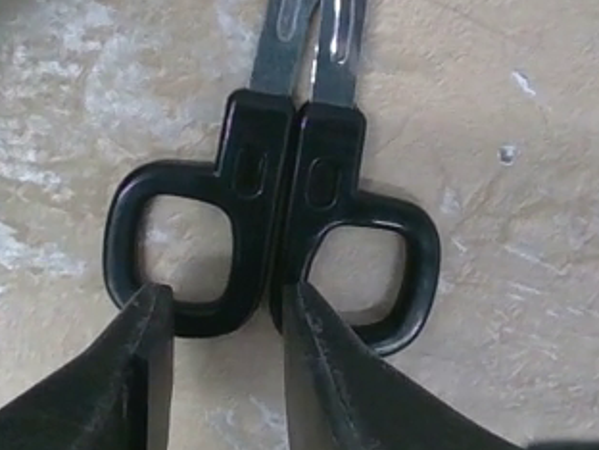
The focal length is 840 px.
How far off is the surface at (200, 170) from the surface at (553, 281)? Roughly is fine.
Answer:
7 cm.
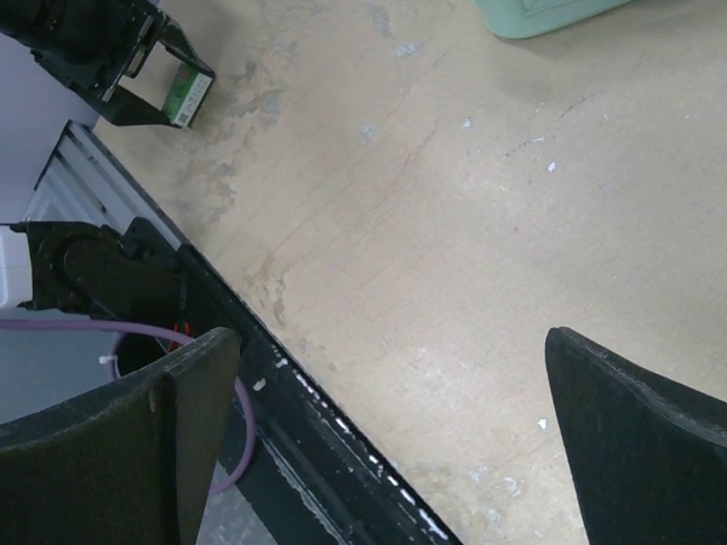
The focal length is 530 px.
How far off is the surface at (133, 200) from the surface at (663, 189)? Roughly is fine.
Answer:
49 cm.
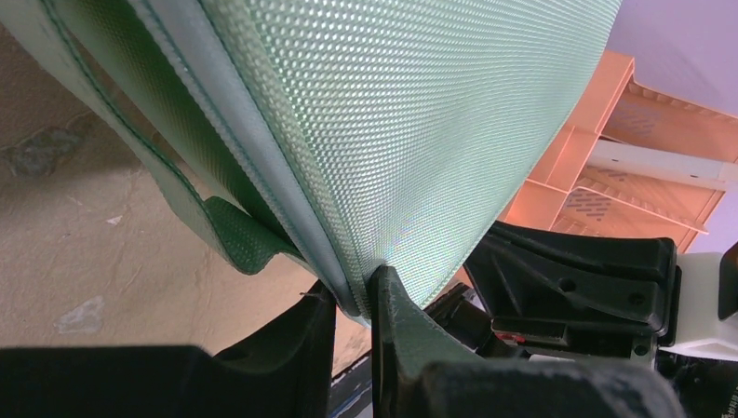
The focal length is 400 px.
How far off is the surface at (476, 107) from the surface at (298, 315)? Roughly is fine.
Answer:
8 cm.
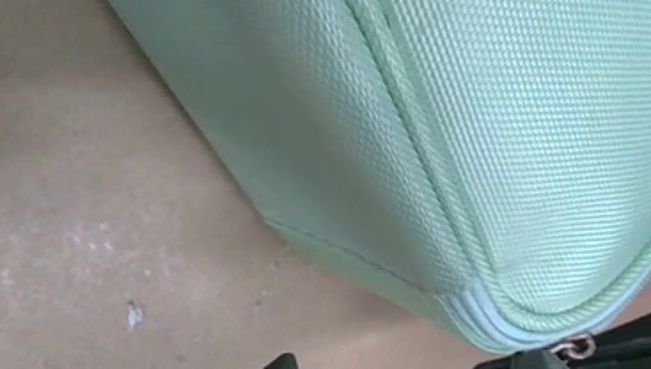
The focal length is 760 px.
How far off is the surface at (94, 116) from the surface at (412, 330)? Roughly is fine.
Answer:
15 cm.
